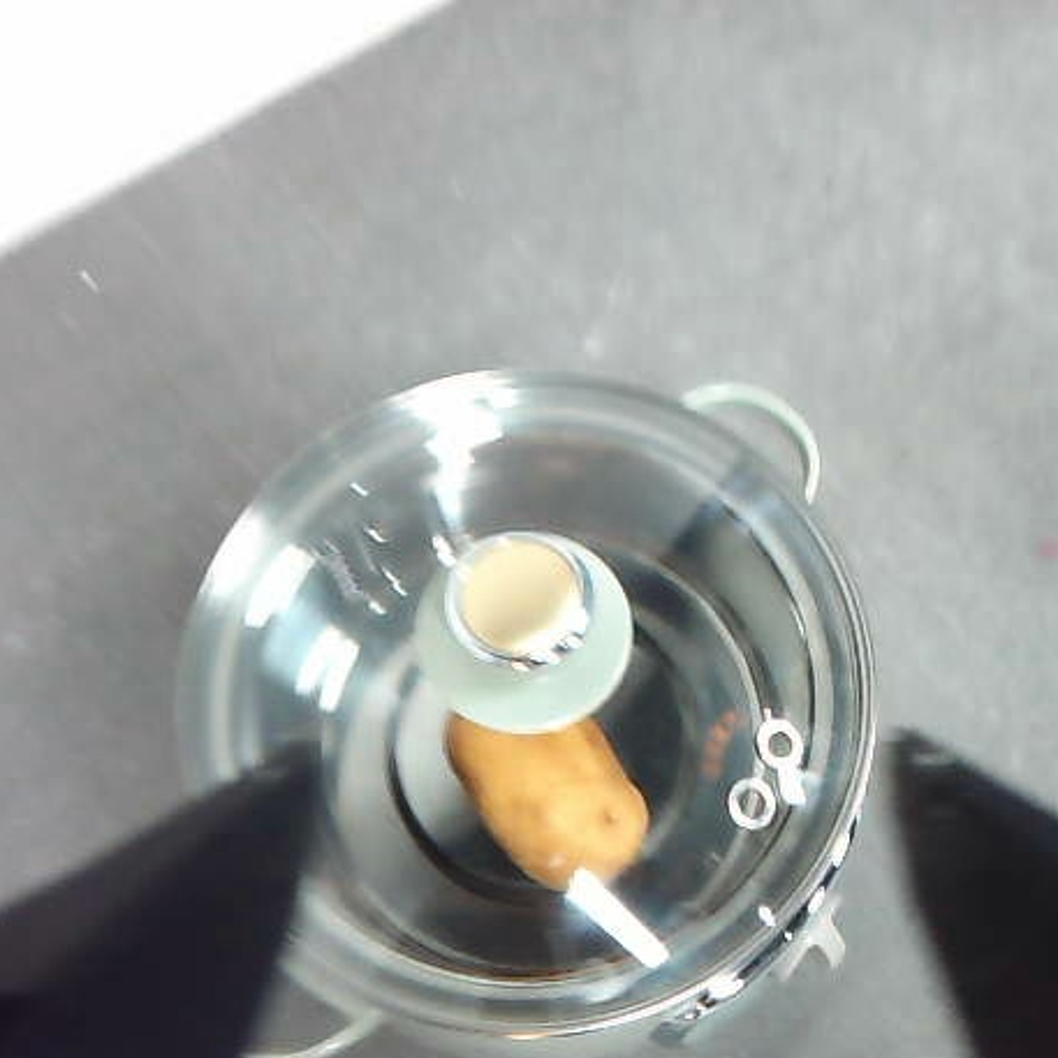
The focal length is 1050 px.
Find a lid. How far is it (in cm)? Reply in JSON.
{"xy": [540, 695], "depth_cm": 33.0}
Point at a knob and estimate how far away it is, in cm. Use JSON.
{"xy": [517, 626], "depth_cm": 32.2}
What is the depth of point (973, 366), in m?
0.61
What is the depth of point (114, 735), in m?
0.52
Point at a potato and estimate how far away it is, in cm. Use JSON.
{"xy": [545, 799], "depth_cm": 39.5}
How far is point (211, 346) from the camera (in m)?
0.62
